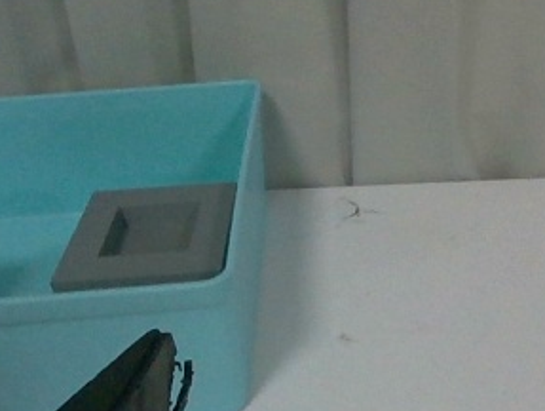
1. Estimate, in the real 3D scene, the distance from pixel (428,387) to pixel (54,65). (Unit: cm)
36.6 centimetres
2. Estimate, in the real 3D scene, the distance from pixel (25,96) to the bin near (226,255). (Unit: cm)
26.9 centimetres
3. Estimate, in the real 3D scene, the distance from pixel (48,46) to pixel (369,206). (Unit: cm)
26.9 centimetres
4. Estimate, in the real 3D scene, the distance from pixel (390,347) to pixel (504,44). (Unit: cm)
23.5 centimetres
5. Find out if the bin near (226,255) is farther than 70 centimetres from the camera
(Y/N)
N
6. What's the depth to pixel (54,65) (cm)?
59.6 centimetres
